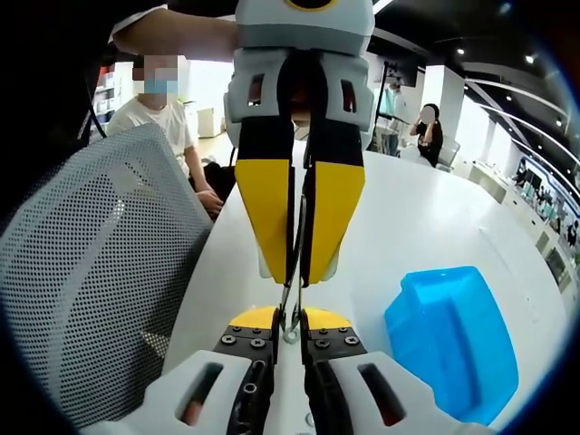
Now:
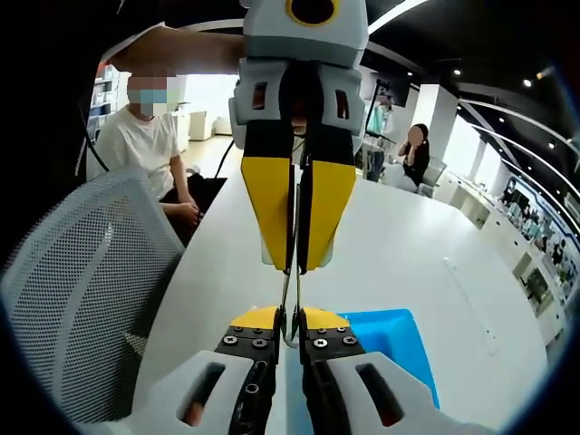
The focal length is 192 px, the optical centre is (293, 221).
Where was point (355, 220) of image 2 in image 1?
[392, 190]
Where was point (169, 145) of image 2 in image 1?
[182, 135]
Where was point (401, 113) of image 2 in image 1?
[412, 94]
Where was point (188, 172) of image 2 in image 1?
[204, 162]
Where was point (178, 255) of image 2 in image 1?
[206, 232]
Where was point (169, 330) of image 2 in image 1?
[200, 323]
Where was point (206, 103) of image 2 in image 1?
[212, 100]
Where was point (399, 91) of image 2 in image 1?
[407, 71]
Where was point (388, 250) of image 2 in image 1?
[431, 218]
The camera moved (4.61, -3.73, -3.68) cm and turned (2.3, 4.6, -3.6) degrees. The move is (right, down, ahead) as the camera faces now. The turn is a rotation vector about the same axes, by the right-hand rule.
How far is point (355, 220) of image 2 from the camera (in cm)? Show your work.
In image 1: (392, 190)
Lens distortion: too large to triangulate
Depth ~ 44.4 cm
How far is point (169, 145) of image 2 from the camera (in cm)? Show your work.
In image 1: (182, 135)
Lens distortion: too large to triangulate
Depth ~ 67.7 cm
